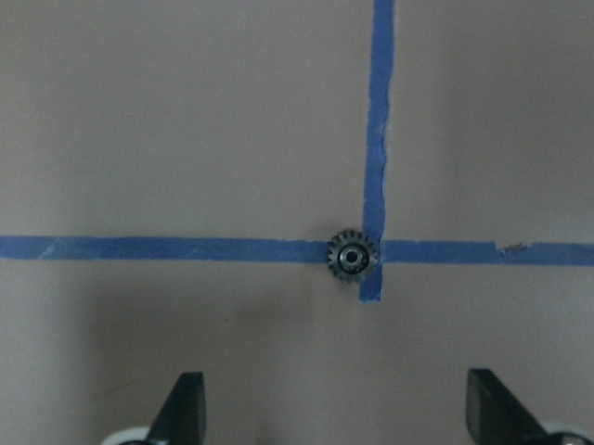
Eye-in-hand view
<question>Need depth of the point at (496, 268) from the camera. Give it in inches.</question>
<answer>about 7.5 inches</answer>
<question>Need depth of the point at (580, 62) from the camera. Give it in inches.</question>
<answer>about 7.3 inches</answer>
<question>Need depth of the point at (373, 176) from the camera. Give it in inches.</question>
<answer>about 7.4 inches</answer>
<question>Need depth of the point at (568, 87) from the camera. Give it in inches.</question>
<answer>about 7.3 inches</answer>
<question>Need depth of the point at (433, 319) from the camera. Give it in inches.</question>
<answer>about 7.6 inches</answer>
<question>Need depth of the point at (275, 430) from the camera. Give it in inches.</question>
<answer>about 7.7 inches</answer>
